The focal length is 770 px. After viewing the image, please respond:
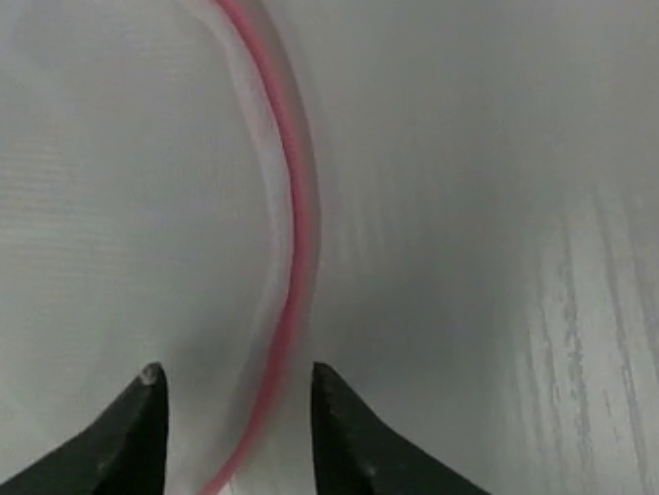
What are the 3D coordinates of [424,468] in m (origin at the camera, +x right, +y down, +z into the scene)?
(0.012, 0.027, 0.096)

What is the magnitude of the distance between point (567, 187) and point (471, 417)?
46mm

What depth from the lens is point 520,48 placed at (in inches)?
5.52

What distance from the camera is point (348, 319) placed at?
5.87 inches

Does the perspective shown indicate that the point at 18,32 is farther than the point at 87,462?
Yes

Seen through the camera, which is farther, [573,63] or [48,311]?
[48,311]

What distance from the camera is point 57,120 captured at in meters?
0.156

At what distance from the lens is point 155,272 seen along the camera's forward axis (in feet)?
0.509

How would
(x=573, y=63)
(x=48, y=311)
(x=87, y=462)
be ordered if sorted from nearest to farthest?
(x=87, y=462) → (x=573, y=63) → (x=48, y=311)

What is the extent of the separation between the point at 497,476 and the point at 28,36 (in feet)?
0.422

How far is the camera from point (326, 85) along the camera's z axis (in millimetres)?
146

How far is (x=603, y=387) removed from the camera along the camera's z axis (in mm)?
143

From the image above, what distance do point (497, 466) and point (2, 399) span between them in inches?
4.17

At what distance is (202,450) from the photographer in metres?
0.156

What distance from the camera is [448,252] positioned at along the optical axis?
14.5cm

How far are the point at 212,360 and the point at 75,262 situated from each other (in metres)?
0.036

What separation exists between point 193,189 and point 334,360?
4.4 cm

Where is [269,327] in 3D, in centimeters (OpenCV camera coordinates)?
(-1.2, 1.6, 15.1)

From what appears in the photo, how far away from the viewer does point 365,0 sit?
14.4cm

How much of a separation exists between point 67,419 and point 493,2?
119mm

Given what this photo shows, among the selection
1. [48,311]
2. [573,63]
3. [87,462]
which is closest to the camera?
[87,462]

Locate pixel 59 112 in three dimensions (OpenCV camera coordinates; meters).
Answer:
(-0.056, -0.028, 0.156)
